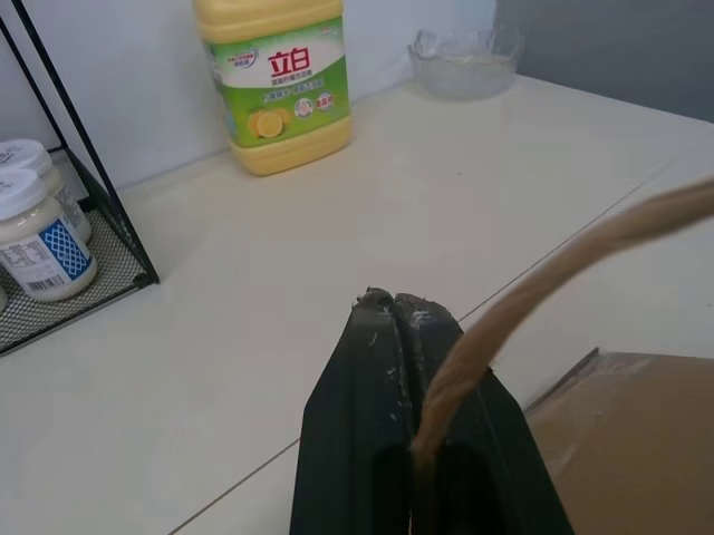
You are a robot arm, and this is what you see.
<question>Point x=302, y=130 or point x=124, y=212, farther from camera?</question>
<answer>Point x=302, y=130</answer>
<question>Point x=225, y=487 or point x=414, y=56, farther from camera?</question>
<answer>Point x=414, y=56</answer>
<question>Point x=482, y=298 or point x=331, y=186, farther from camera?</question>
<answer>Point x=331, y=186</answer>
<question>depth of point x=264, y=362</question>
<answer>Approximately 0.299 meters</answer>
